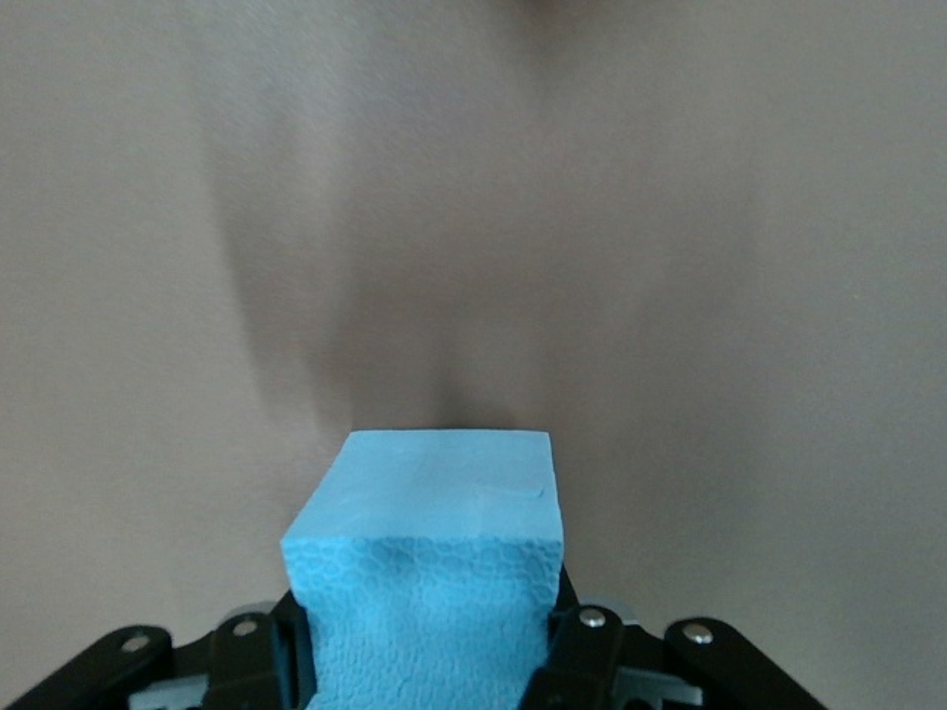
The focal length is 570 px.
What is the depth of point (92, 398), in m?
0.163
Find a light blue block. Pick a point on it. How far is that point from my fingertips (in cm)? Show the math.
Where the fingertips would meet: pixel (439, 565), depth ≈ 16.4 cm
Light blue block: pixel (422, 553), depth ≈ 11.6 cm
Ahead = object depth − fingertip depth = 11.6 − 16.4 = -4.8 cm
Right of the fingertips ≈ 0.0 cm
Down from the fingertips ≈ -2.0 cm
Total distance = √(ahead² + right² + down²) = √((-4.8)² + 0.0² + (-2.0)²) = 5.2 cm
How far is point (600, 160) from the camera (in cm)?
14.8
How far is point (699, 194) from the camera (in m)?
0.152
